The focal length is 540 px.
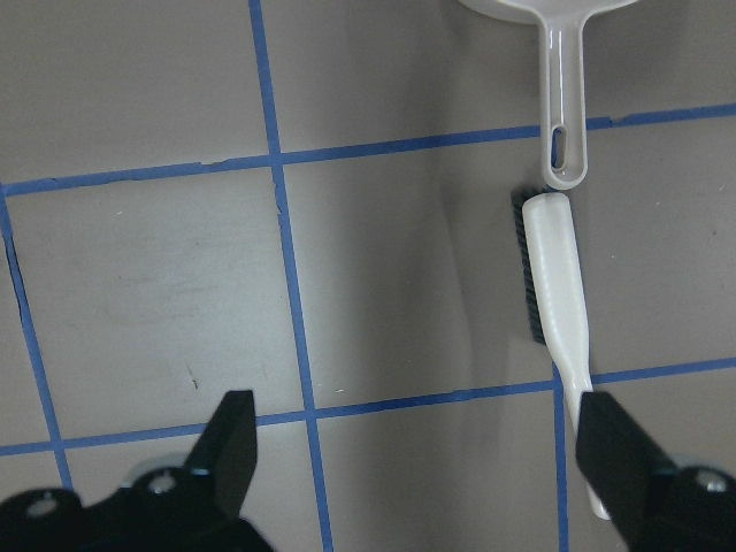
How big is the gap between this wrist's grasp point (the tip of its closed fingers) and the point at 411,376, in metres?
0.357

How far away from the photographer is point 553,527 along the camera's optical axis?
0.551 m

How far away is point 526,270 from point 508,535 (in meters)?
0.276

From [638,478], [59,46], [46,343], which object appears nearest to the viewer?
[638,478]

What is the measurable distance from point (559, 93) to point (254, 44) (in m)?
0.247

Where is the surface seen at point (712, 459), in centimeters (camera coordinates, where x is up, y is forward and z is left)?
(-18.9, 54.5, -34.1)

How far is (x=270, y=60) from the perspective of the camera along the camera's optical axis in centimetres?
44.7

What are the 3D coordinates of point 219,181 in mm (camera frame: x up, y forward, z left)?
(80, 465, 137)

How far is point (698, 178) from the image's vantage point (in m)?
0.487

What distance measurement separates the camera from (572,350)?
447mm

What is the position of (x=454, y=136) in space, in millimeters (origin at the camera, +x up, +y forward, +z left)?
(120, 468, -67)

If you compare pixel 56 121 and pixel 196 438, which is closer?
pixel 56 121

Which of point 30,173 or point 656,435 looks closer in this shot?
point 30,173

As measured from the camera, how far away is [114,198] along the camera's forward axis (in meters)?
0.463

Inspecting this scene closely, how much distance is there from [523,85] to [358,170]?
16.0 centimetres

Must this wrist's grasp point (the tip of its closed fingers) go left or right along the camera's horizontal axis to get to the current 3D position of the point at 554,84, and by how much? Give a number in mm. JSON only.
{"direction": "right", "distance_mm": 117}

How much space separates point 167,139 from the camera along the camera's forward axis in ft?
1.493

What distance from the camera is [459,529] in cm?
54.6

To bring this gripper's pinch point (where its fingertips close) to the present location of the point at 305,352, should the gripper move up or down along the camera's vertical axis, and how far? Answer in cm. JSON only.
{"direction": "down", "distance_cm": 3.4}

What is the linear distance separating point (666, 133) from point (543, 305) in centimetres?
19.5

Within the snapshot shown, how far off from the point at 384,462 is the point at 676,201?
1.206 ft

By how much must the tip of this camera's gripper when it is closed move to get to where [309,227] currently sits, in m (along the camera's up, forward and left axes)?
(0.080, 0.318, 0.071)

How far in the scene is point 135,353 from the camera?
492mm

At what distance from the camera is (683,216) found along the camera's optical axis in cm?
49.3

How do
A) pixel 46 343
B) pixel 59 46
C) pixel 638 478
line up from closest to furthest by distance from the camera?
pixel 638 478
pixel 59 46
pixel 46 343

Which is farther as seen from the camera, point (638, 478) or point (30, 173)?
point (30, 173)

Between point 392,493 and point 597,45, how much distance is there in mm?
455
